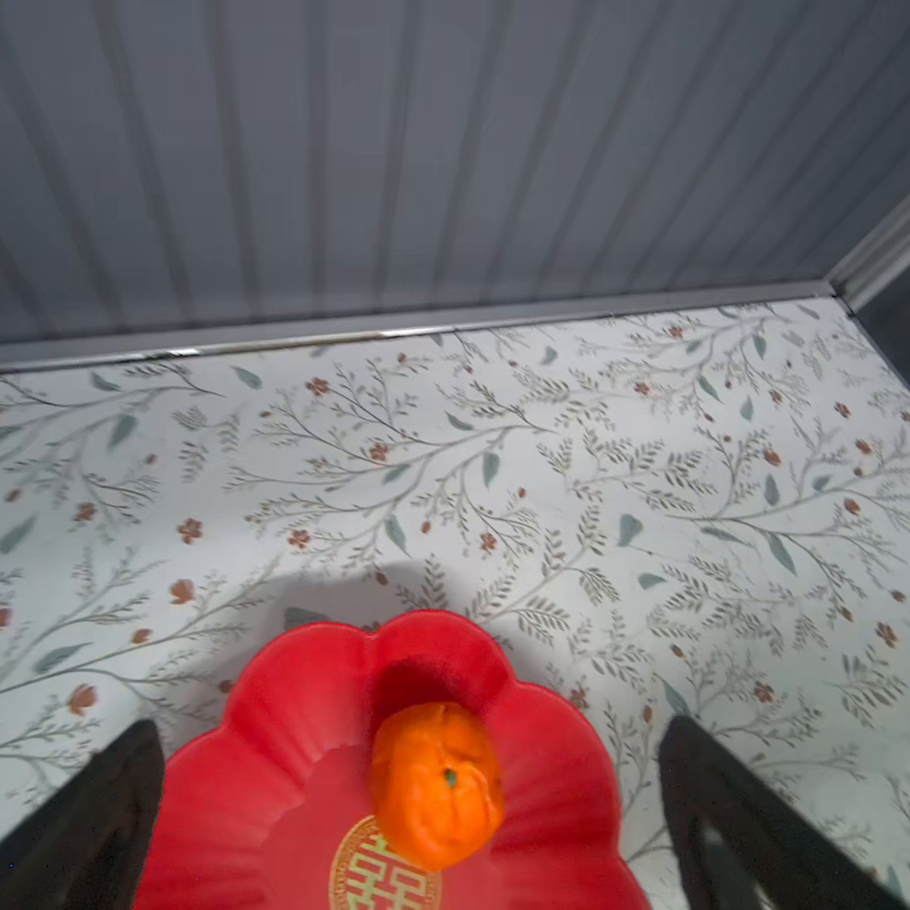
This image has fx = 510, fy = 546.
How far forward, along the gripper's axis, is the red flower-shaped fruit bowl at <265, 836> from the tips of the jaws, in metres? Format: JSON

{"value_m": 0.100}

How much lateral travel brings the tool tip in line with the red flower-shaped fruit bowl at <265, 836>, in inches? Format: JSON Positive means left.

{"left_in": 3.0}

